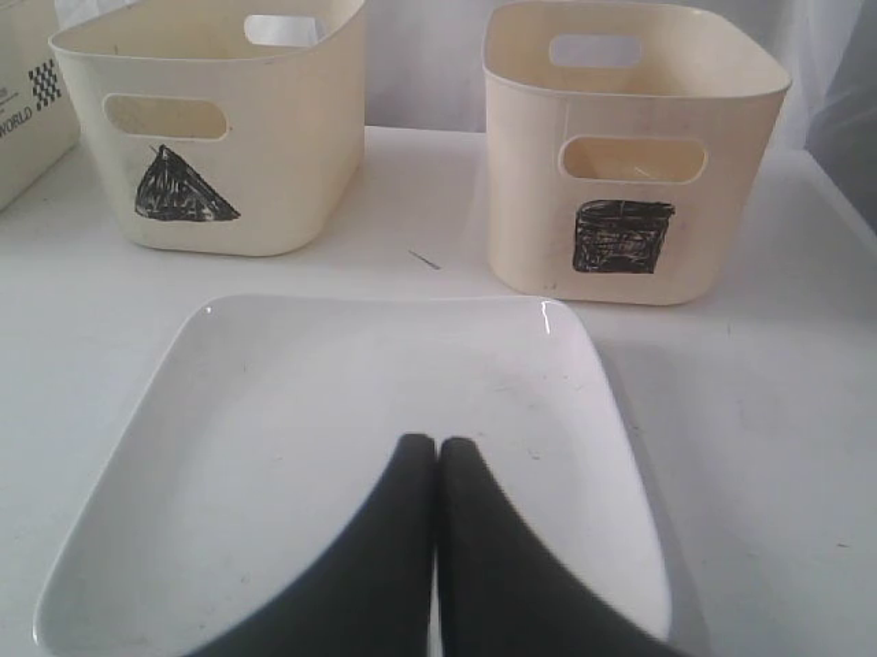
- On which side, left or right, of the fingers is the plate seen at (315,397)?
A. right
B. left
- B.
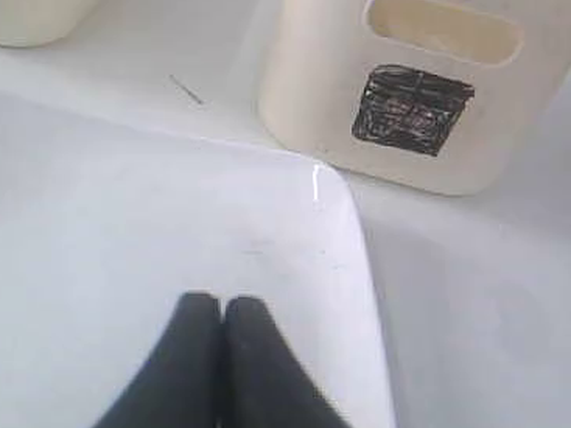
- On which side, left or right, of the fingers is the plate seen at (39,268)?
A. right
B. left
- B.
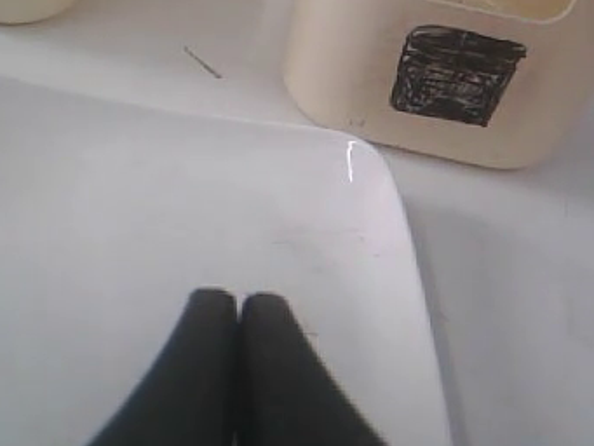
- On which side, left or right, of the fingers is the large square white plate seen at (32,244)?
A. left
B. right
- A.
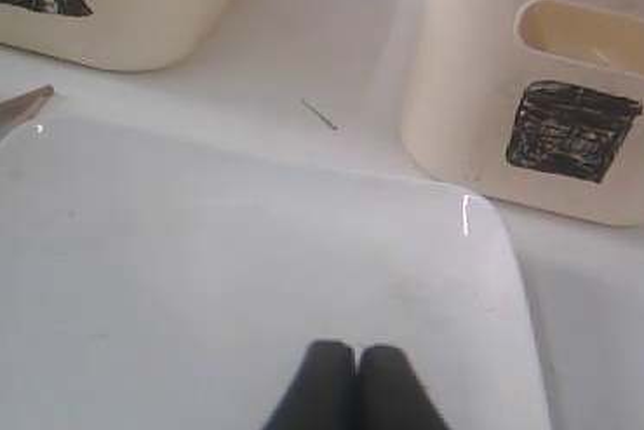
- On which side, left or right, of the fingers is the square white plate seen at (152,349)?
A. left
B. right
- A.
